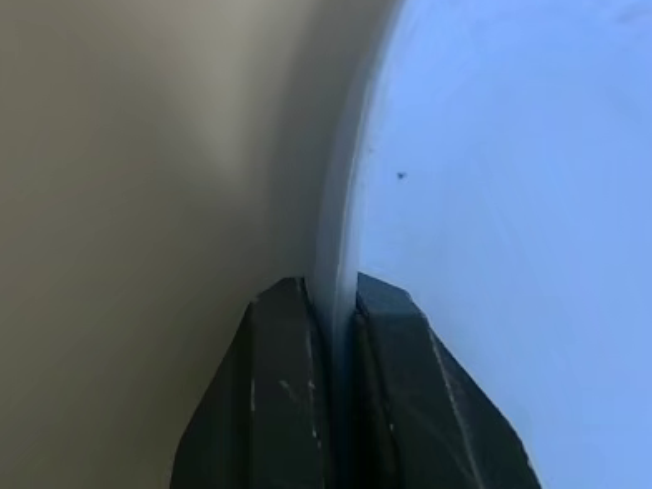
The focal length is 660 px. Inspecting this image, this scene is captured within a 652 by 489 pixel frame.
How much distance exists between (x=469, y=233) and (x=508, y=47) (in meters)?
0.04

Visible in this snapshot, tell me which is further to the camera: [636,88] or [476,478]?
[636,88]

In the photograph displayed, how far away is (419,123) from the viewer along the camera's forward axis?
11.8 centimetres

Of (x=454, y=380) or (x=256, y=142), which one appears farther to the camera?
(x=256, y=142)

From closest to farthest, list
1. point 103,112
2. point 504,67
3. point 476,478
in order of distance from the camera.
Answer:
point 476,478 → point 103,112 → point 504,67

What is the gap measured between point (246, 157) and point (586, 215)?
3.53 inches

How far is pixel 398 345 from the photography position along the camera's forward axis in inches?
2.93

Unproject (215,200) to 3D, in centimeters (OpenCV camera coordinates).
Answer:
(-1.8, -0.7, 10.3)

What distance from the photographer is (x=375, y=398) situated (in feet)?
0.23

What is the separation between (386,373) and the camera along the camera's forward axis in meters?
0.07

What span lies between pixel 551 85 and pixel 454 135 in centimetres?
4.0

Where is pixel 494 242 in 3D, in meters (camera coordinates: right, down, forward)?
(0.033, 0.000, 0.132)

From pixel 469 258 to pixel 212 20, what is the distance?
0.207ft

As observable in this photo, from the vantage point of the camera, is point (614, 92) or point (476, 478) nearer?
point (476, 478)

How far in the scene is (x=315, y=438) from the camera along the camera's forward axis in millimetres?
64

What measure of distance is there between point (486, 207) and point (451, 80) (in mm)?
25

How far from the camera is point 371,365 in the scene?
7.3 centimetres

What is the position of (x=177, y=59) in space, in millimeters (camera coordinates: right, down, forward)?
(-24, -30, 102)

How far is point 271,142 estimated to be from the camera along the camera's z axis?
0.372ft

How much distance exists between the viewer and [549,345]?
14.1cm

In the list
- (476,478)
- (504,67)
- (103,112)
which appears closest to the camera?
(476,478)

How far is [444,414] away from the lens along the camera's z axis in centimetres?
6.8
